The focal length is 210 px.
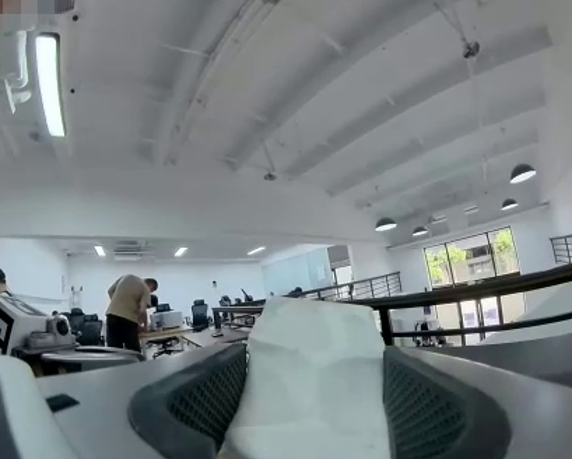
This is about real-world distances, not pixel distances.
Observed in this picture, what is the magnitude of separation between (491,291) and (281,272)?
259.91 inches

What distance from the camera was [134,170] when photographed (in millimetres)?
3345

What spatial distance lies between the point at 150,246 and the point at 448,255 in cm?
1066.9

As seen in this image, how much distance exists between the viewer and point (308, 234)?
17.467 feet

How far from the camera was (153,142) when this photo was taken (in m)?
3.078

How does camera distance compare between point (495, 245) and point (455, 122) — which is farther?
point (495, 245)

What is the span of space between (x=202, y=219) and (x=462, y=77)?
16.523 feet

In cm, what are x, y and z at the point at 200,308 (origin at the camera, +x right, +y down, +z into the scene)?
(-254.2, 225.9, 583.1)

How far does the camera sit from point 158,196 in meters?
3.506

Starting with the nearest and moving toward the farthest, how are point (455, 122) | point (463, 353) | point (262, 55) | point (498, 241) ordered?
1. point (463, 353)
2. point (262, 55)
3. point (455, 122)
4. point (498, 241)

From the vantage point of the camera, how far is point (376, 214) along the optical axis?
23.815 ft

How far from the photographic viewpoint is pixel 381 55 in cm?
228.3

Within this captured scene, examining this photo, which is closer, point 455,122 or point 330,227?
point 455,122

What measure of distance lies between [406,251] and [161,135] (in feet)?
25.626

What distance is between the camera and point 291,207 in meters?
5.199

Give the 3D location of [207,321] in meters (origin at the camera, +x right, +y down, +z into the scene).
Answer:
(-2.340, 2.617, 5.756)

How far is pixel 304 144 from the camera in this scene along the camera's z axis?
428.5 cm

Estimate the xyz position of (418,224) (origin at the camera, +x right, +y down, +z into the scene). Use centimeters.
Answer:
(475.8, -24.4, 670.7)

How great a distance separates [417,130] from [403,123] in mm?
474

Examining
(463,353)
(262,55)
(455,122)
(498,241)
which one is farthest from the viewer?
(498,241)

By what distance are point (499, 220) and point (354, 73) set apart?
6540mm

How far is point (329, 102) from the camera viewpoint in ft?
10.526

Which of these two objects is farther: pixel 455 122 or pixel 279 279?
pixel 279 279
